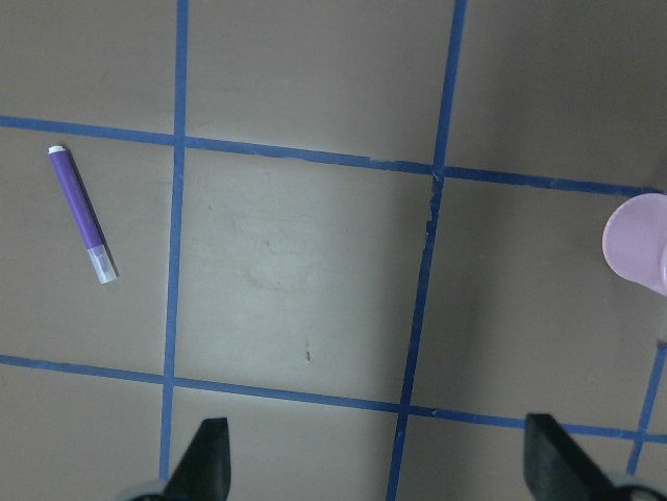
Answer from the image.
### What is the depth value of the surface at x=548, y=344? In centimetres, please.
47.2 cm.

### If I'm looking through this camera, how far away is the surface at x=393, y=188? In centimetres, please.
44.8 cm.

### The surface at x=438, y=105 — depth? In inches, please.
17.0 in.

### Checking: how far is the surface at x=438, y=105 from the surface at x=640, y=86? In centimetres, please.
17.7 cm.

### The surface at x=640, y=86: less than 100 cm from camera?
Yes.

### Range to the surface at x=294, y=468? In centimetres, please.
50.9 cm.

